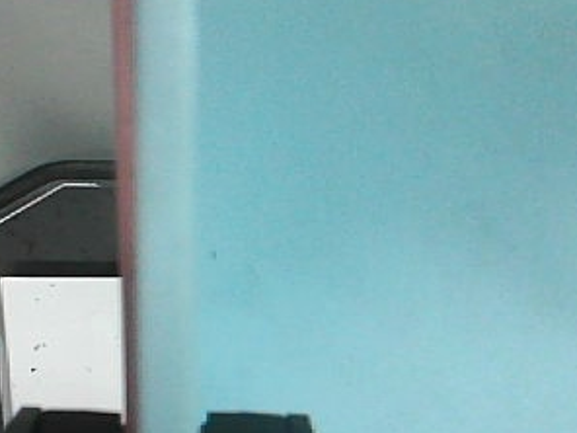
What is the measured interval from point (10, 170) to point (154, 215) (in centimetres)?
99.1

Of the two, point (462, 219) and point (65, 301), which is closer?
point (462, 219)

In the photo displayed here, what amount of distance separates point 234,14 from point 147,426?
10.9 cm

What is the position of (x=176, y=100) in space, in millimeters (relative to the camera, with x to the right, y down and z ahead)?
(-11, -12, 97)

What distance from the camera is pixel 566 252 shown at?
19.9 centimetres

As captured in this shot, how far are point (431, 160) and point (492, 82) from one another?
0.019 meters

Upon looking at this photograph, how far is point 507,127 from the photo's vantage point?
19.5 centimetres

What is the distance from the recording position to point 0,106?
39.23 inches

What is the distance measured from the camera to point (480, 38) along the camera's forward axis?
0.634 ft

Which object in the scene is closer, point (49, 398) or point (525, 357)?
point (525, 357)

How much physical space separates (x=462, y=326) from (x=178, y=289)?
0.365ft

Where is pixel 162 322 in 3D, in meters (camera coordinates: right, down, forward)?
(-0.012, 0.011, 0.095)

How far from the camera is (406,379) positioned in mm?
196

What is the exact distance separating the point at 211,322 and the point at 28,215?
724 millimetres

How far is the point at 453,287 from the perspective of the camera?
19.6 centimetres

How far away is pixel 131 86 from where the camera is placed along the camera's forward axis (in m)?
0.097

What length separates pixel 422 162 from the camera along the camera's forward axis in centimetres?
19.2

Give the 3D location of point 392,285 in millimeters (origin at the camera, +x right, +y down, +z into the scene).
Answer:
(20, 14, 194)

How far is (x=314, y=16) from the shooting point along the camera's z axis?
187 millimetres

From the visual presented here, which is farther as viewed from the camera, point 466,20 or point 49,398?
point 49,398
